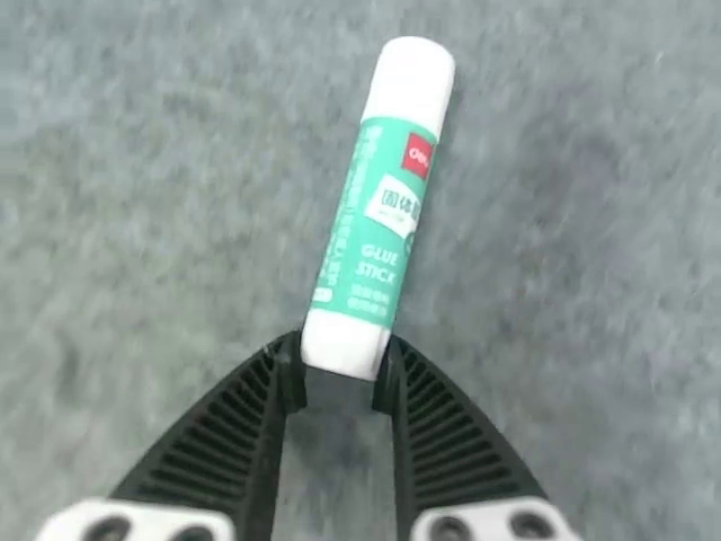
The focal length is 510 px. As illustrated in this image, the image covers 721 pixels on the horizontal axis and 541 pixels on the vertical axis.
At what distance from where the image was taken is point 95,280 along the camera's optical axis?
12.7 centimetres

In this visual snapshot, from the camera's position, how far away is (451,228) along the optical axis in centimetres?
15.0

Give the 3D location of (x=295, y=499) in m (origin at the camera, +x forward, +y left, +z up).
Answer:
(0.126, 0.018, -0.057)

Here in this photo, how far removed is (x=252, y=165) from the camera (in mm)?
139

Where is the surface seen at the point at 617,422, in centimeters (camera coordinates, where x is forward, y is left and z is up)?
(15.2, -7.4, -4.5)

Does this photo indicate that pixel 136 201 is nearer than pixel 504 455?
No

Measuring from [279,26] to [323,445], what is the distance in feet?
0.38

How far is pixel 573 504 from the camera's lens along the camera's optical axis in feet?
0.48

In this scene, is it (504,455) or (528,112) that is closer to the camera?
(504,455)

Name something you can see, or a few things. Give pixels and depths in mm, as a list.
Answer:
- green-and-white glue stick (382,203): 132 mm

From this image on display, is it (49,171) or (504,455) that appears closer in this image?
(504,455)

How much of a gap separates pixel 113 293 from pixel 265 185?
0.05 m

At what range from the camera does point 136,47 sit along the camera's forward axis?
137 millimetres

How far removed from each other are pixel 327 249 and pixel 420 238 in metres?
0.03

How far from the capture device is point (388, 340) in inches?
5.01

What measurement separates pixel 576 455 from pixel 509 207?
0.07m

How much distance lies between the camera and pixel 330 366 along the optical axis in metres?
0.12

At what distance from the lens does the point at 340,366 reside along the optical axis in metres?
0.12
